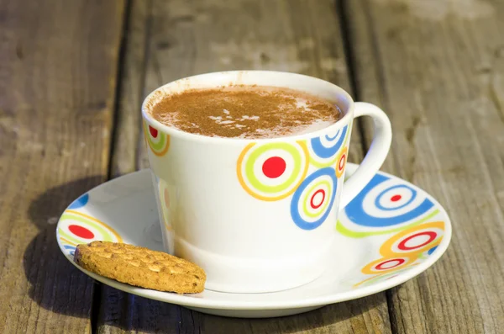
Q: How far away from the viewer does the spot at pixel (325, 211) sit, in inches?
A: 17.1in
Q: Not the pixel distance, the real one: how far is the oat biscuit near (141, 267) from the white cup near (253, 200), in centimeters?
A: 5.0cm
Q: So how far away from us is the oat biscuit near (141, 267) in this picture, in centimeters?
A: 39.1cm
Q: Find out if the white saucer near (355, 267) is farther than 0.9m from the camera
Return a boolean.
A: false
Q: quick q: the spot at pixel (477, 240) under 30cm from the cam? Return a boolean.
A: false
